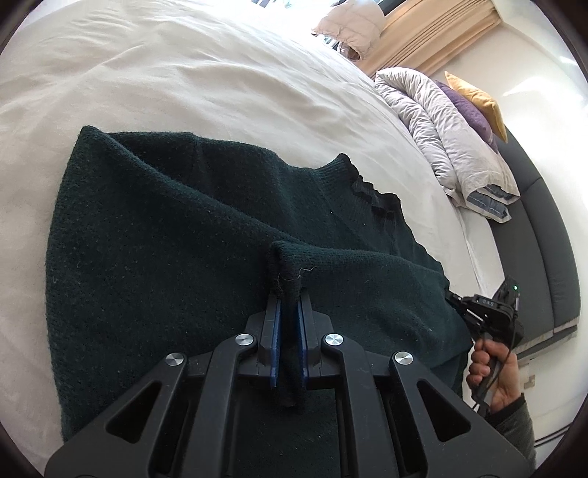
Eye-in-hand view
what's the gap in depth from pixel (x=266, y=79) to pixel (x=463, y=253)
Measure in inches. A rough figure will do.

14 inches

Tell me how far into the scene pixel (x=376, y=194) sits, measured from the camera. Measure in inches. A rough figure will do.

10 inches

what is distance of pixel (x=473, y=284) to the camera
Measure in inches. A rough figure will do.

23 inches

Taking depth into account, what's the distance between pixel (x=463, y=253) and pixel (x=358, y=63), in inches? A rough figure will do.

70 inches

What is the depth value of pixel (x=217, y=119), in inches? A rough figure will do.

6 inches

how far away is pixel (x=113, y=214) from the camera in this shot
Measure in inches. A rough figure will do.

3 inches

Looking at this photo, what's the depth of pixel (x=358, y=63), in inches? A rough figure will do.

58 inches

